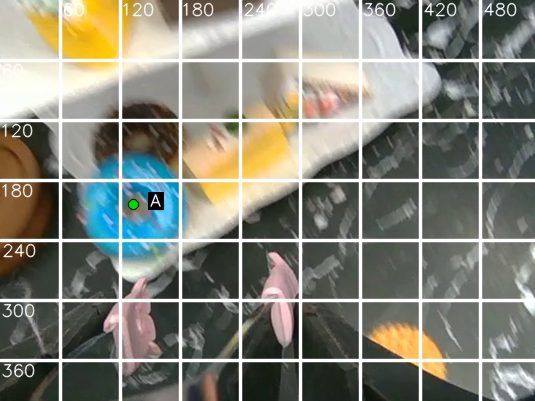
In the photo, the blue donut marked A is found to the left of the gripper.
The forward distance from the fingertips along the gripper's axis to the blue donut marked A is 5.8 inches.
